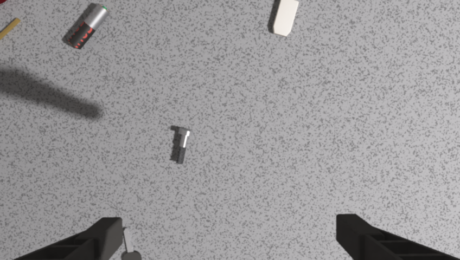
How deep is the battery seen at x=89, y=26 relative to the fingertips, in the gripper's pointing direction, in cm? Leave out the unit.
17.6
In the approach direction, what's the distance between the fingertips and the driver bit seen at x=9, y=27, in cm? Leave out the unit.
18.7
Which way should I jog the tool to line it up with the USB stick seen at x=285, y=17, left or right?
right
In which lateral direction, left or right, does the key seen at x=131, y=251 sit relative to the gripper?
left
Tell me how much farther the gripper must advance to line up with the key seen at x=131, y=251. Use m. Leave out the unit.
0.197
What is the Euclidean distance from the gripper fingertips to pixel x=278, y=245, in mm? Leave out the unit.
223
